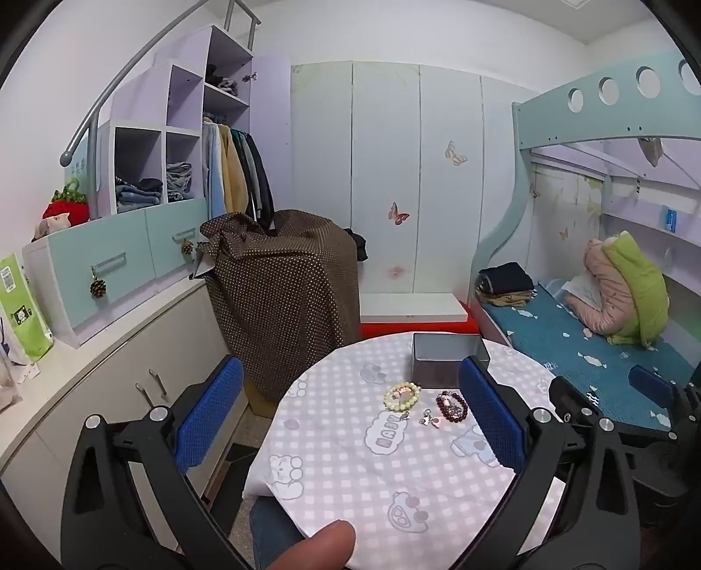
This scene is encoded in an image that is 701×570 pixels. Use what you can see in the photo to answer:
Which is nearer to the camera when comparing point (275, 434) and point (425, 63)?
point (275, 434)

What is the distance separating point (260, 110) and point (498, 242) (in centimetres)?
164.6

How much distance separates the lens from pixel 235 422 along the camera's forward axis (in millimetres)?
1043

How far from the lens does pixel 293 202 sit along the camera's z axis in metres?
1.510

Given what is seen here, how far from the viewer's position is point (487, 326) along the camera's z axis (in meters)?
1.318

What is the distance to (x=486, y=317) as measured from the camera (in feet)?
4.404

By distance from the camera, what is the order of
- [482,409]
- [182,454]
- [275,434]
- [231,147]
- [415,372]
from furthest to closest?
[231,147]
[415,372]
[275,434]
[482,409]
[182,454]

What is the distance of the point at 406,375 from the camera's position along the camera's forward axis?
0.505 m

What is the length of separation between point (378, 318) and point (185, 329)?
0.955m

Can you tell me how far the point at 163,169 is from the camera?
2.349ft

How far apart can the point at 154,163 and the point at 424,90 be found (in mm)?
1440

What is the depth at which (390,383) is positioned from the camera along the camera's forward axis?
48.4 cm

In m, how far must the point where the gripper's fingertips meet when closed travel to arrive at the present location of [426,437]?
0.325

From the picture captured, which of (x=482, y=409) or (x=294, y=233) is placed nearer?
(x=482, y=409)

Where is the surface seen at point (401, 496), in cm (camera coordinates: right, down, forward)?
(6.5, 27.5, 26.1)

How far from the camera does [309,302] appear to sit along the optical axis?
0.882 m

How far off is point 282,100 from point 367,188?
742 millimetres

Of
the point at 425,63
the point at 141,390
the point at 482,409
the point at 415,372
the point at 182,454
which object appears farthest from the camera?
the point at 425,63

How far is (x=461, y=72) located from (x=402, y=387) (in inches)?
68.47

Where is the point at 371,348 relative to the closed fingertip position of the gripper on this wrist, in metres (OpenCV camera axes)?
(0.046, 0.115, 0.465)

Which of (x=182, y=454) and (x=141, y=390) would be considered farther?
(x=141, y=390)

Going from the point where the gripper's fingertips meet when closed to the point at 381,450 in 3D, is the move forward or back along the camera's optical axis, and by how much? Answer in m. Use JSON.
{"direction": "forward", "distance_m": 0.208}

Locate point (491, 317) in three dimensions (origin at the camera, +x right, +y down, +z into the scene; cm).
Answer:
(74.9, 18.6, 129.3)

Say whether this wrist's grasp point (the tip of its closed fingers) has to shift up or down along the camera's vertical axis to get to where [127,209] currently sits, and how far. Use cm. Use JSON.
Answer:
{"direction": "up", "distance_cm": 25.5}

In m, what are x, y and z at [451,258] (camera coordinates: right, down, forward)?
(0.619, -0.148, 1.586)

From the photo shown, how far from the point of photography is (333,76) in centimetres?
125.0

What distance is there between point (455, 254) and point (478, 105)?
0.970 meters
